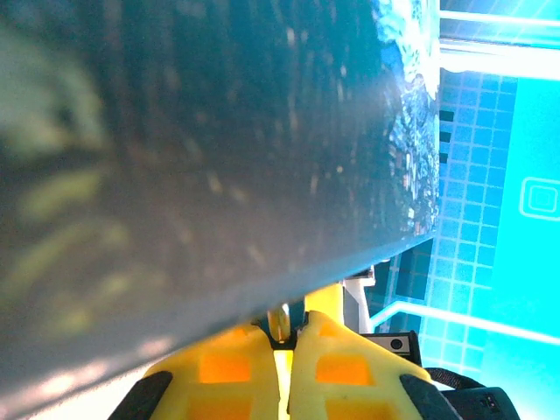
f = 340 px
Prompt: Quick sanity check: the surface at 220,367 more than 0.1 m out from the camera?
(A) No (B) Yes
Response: A

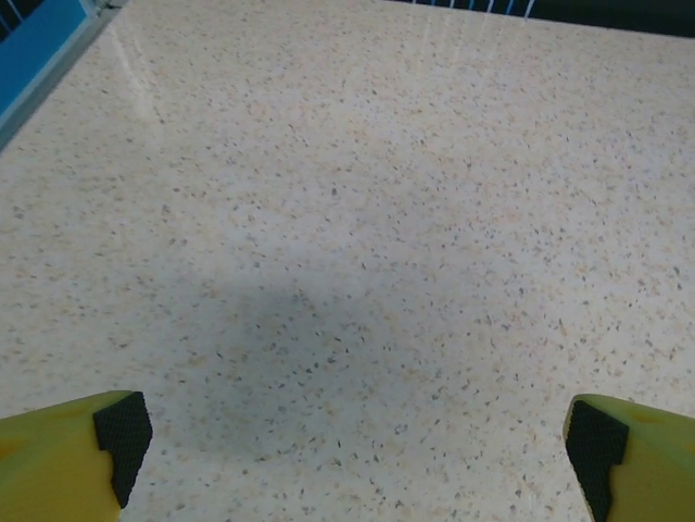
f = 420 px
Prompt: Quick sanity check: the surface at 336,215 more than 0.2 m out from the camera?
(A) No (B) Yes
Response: B

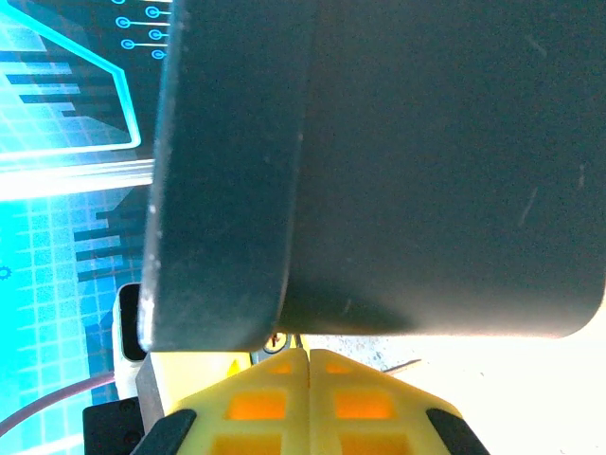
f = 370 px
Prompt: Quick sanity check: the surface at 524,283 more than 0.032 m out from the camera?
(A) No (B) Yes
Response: B

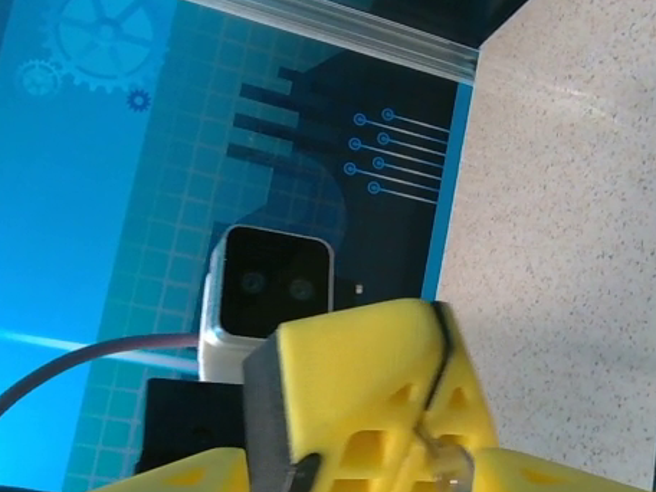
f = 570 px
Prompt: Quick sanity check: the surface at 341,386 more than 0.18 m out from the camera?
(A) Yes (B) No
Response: B

